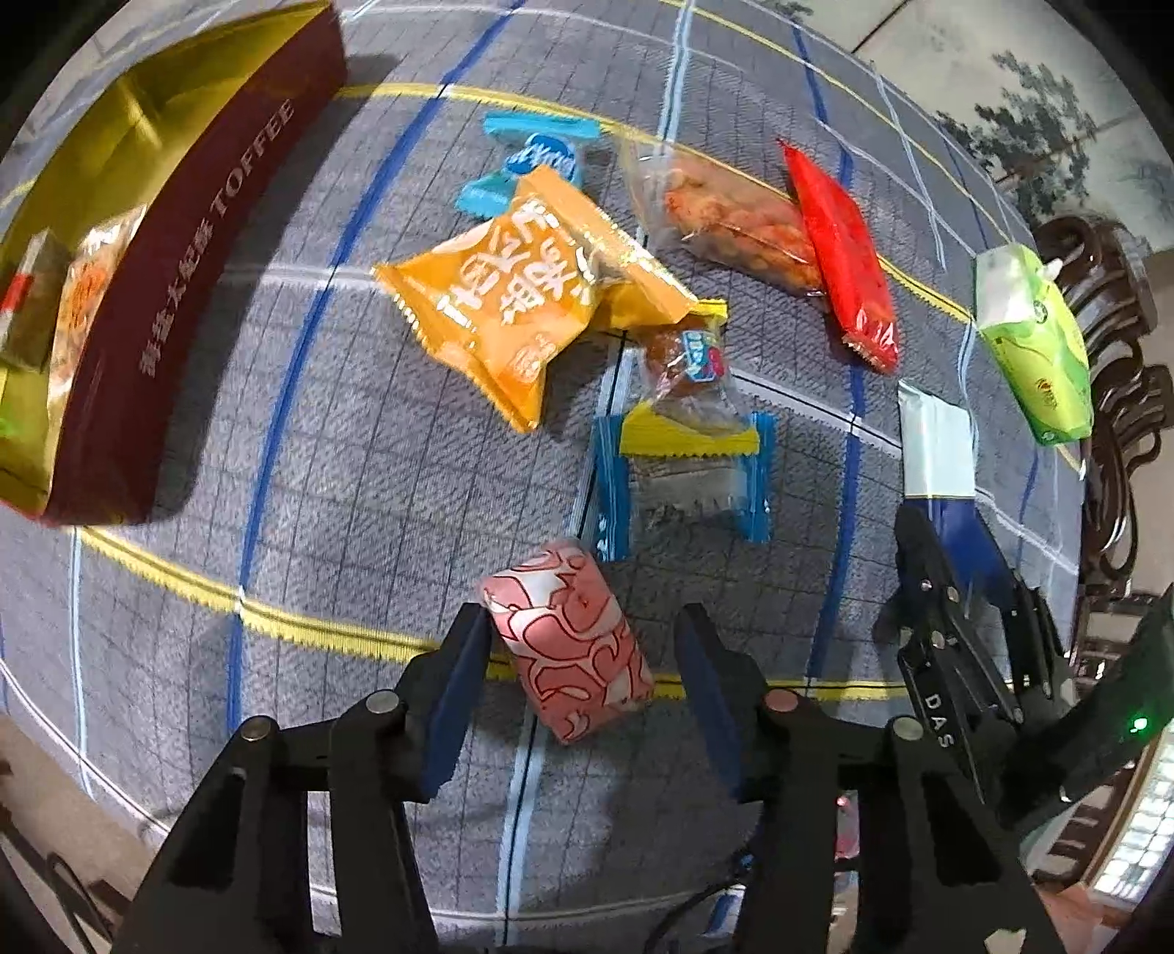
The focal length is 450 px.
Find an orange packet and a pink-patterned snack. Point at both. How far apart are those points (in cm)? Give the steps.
Orange packet: at (507, 293), depth ≈ 10.9 cm
Pink-patterned snack: at (580, 664), depth ≈ 11.0 cm
Offset across the image ≈ 9.8 cm
Depth offset = 11.0 - 10.9 = 0.1 cm
Distance = √(offset across the image² + depth offset²) = √(9.8² + 0.1²) = 9.8 cm
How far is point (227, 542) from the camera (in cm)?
11.0
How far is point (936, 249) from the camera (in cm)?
19.9
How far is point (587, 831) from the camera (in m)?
0.13
